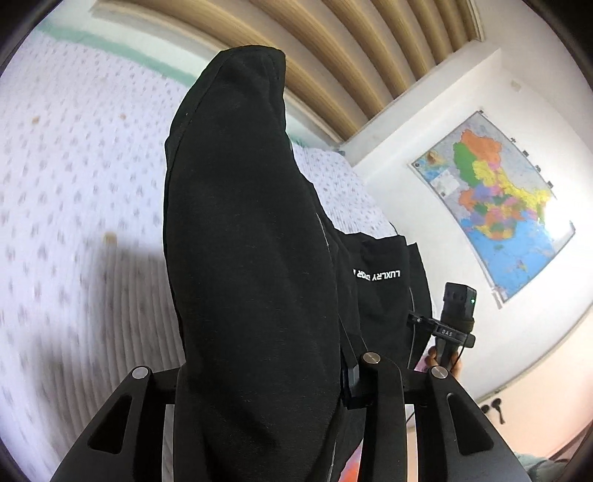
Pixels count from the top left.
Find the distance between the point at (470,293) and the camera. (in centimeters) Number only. 30.3
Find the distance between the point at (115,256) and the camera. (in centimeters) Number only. 23.0
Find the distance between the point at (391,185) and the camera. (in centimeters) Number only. 113.6
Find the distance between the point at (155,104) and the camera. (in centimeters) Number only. 44.1
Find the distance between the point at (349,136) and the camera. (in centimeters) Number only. 109.3
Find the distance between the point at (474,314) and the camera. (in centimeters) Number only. 77.3
